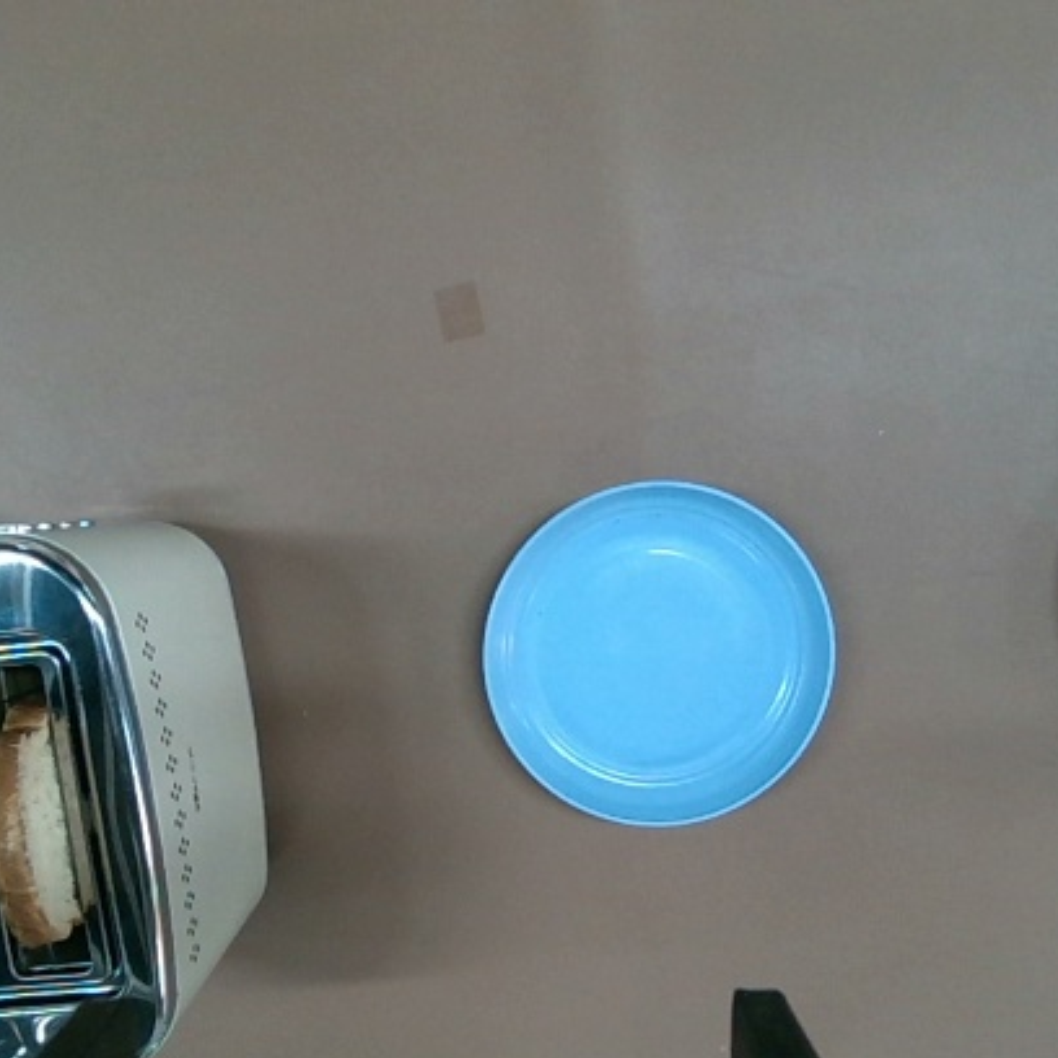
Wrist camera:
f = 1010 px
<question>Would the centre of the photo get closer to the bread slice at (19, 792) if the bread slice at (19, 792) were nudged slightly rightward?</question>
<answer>yes</answer>
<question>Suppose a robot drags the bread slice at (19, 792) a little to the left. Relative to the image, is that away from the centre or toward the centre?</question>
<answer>away from the centre</answer>
